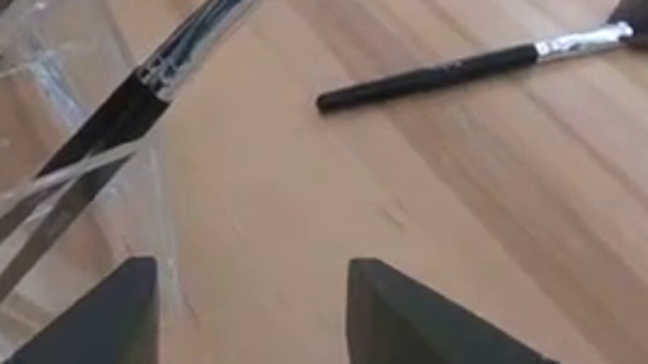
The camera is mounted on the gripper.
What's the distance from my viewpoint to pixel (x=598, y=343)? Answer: Pixel (x=598, y=343) sits about 234 mm away.
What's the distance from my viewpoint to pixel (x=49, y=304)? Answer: Pixel (x=49, y=304) sits about 227 mm away.
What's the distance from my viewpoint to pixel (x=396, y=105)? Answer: Pixel (x=396, y=105) sits about 288 mm away.
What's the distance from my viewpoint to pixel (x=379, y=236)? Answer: Pixel (x=379, y=236) sits about 251 mm away.
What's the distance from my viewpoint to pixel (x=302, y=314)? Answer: Pixel (x=302, y=314) sits about 232 mm away.
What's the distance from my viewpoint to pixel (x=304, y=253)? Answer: Pixel (x=304, y=253) sits about 245 mm away.
